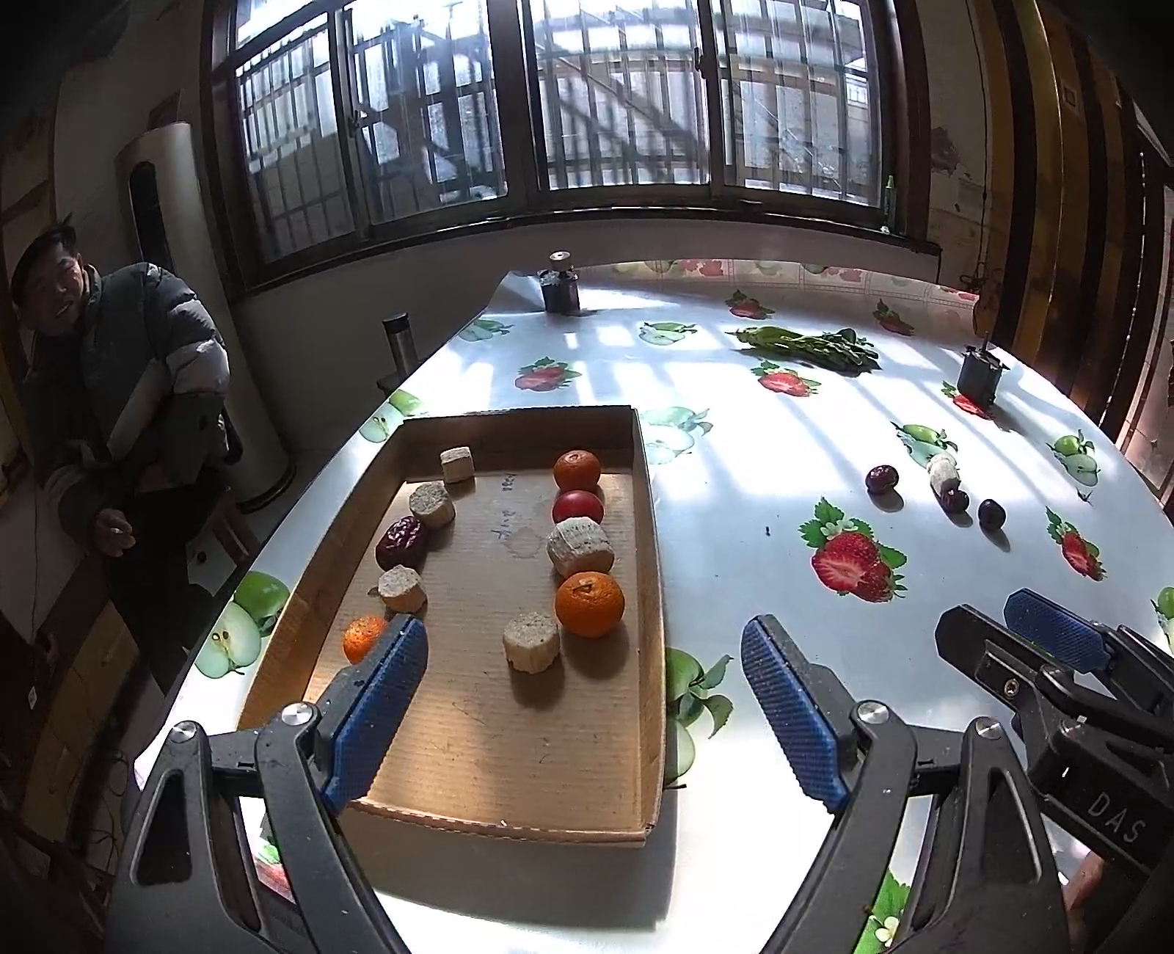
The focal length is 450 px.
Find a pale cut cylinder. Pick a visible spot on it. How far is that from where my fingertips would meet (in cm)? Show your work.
Where the fingertips would meet: at (584, 612), depth ≈ 13.1 cm
Pale cut cylinder: at (532, 634), depth ≈ 21.4 cm
Ahead = object depth - fingertip depth = 21.4 - 13.1 = 8.3 cm
Right of the fingertips ≈ -2.6 cm
Down from the fingertips ≈ 3.4 cm
Straight-line distance = √(ahead² + right² + down²) = √(8.3² + (-2.6)² + 3.4²) = 9.3 cm
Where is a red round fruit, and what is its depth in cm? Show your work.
Position in the image: (577, 501)
Opposite edges: (553, 506), (602, 506)
Span in the image = 602 - 553 = 49 px
Real span ≈ 3.1 cm
Distance = focal length × real span / span in the image = 450 × 3.1 / 49 = 28.5 cm
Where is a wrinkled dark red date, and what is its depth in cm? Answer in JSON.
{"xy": [405, 541], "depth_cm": 27.4}
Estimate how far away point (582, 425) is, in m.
0.360
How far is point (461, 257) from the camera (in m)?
1.271
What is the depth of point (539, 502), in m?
0.322
